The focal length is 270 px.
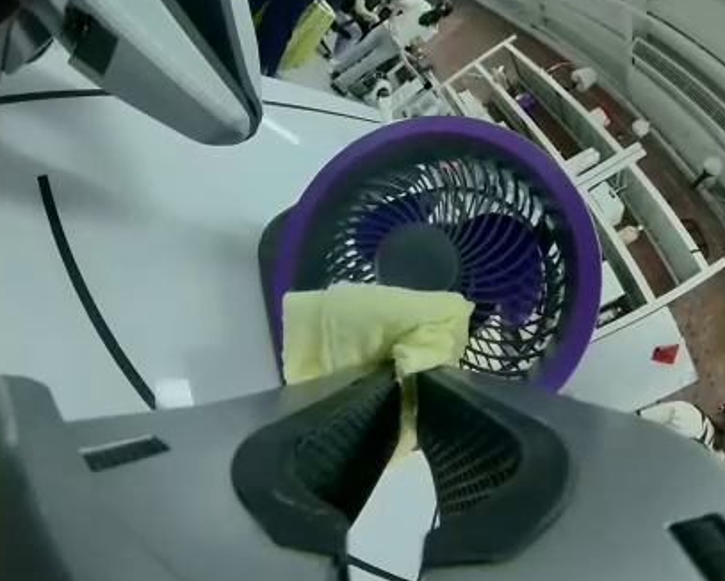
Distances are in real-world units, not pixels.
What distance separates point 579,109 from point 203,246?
8.577ft

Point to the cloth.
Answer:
(364, 330)

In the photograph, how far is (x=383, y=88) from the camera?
2.793m

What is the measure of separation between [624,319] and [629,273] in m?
0.336

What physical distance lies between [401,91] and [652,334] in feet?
12.368

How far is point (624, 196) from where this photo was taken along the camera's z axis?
1564 mm

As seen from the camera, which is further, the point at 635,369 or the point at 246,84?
the point at 635,369

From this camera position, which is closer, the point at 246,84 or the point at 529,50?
the point at 246,84

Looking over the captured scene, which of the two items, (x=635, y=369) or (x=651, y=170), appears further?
(x=651, y=170)

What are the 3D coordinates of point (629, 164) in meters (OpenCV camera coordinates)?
(1.864, -0.804, 1.185)

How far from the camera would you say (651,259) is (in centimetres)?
144.9

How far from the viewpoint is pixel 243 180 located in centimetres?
21.9

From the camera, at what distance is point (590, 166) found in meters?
1.429

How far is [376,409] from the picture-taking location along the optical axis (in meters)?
0.098

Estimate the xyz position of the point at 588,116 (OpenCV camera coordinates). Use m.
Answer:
(1.766, -1.313, 1.365)

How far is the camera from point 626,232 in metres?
1.270

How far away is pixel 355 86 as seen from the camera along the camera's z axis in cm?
268.5

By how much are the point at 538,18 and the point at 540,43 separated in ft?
2.109
